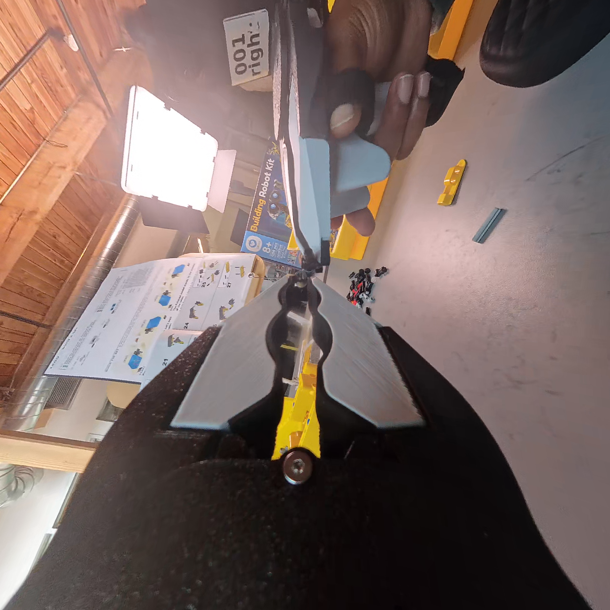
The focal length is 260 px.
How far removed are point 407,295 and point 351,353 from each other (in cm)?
18.5

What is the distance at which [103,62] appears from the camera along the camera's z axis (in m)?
3.039

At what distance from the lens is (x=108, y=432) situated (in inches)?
2.41

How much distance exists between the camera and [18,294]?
2847mm

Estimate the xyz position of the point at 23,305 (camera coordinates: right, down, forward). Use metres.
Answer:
(-3.231, 0.005, 2.936)

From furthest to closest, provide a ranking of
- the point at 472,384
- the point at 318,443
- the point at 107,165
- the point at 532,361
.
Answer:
the point at 107,165, the point at 318,443, the point at 472,384, the point at 532,361

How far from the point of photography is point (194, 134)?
670 mm

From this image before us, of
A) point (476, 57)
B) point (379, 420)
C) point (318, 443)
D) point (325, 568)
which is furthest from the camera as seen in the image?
point (476, 57)

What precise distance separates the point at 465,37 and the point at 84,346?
30.41 inches

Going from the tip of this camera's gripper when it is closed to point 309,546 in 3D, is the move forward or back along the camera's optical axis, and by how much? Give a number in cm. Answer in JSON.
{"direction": "back", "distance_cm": 11.1}

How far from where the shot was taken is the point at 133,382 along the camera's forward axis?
0.444 m

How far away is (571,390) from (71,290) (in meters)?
4.482

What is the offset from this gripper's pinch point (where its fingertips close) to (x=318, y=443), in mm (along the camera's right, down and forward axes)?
(11, 130, 60)

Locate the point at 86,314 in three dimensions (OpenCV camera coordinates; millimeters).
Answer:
(-516, 21, 605)

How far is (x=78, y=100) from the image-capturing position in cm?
283.7

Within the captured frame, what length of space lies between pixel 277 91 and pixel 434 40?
9.26 inches

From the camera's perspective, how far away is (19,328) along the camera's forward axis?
9.699 ft

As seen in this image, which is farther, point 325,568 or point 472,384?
point 472,384

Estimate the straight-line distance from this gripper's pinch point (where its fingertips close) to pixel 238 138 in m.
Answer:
0.787

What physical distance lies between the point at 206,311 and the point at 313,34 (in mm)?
436

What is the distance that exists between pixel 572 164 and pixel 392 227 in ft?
0.629

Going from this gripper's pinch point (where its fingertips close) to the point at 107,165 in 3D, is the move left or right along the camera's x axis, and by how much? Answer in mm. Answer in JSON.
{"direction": "left", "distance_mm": 2608}

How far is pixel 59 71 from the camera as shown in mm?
2590

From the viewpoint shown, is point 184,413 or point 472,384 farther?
point 472,384

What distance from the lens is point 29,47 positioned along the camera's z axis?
90.12 inches

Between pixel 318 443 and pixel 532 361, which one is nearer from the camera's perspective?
pixel 532 361

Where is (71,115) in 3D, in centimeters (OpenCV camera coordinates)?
(-253.5, -206.5, 278.4)
